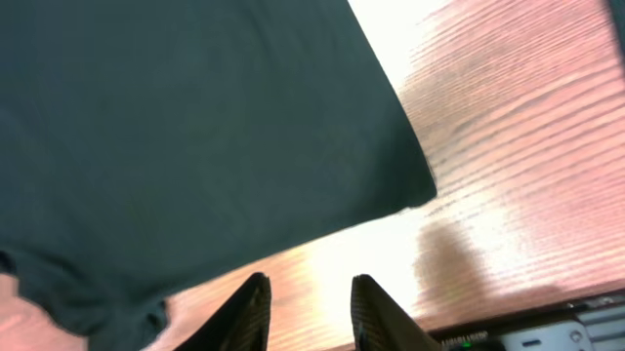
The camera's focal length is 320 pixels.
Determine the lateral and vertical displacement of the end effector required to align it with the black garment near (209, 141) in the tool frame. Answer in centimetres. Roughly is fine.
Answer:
10 cm to the left; 3 cm down.
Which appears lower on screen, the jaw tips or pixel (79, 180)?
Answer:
The jaw tips.
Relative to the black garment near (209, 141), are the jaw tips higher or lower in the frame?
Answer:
Lower.
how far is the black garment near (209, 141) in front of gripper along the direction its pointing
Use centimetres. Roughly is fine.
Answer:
23 cm.
